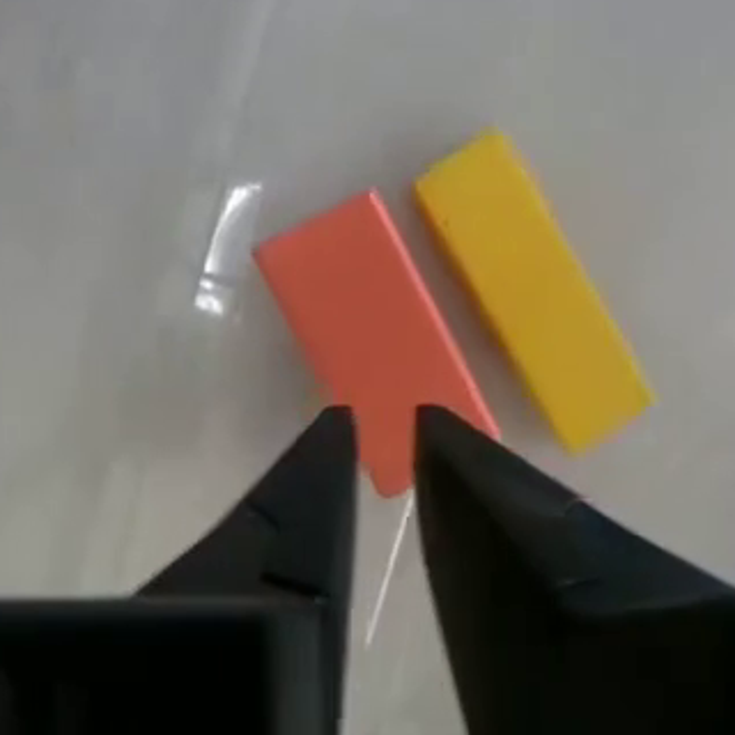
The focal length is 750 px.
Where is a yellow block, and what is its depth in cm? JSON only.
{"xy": [483, 205], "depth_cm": 16.8}
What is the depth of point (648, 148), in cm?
18.6
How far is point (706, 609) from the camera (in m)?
0.04
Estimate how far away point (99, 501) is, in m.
0.19
